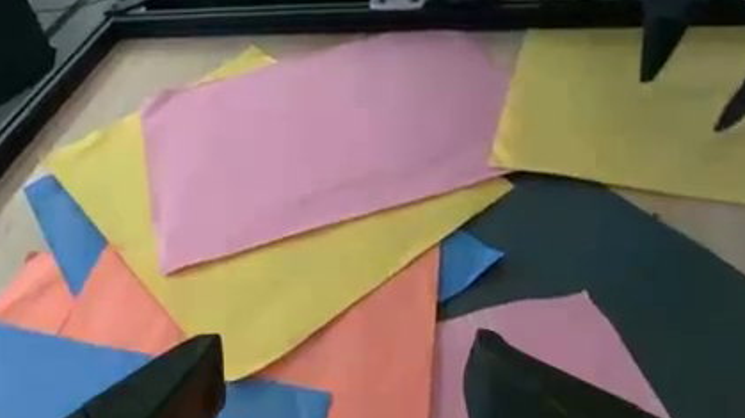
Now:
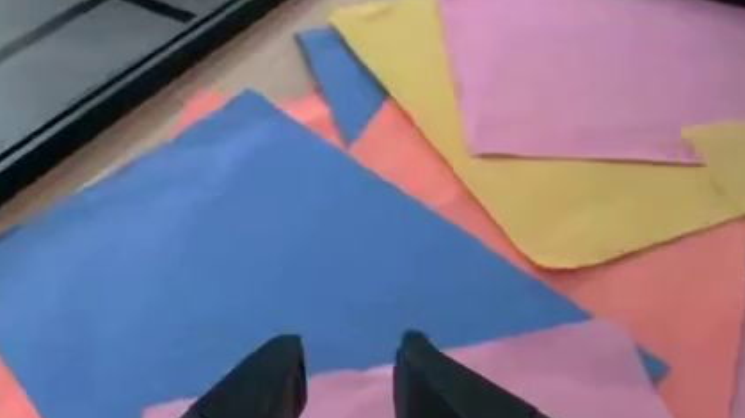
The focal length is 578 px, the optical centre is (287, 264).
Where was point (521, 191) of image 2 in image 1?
[220, 297]
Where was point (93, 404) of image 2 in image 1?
out of view
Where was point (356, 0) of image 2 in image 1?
[81, 134]
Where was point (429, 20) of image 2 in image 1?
[138, 140]
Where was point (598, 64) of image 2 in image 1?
[290, 137]
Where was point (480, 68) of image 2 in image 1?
[184, 176]
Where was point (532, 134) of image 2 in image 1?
[230, 231]
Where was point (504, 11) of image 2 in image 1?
[206, 108]
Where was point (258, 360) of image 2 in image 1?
on the gripper
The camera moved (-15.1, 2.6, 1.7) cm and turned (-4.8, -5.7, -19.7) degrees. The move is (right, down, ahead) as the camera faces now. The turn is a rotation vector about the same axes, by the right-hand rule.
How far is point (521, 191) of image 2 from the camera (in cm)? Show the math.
Match in image 1: (220, 297)
Lens distortion: small
Corrected for the turn = (220, 297) rotated by (4.8, 5.7, 19.7) degrees = (278, 235)
Shift in x = 278 - 521 = -243 px
Pixels from centre = 278 - 287 = -9 px
Depth = (focal length * move right - pixels from centre * move ahead) / shift = (578 * (-15.1) - (-9) * 1.7) / (-243) = (-8727.8 - (-15.3)) / (-243) = -8712.5 / (-243) = 35.9 cm
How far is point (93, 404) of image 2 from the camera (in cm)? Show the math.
Match in image 1: out of view, so can't triangulate
Depth by eye ~ 27.9 cm
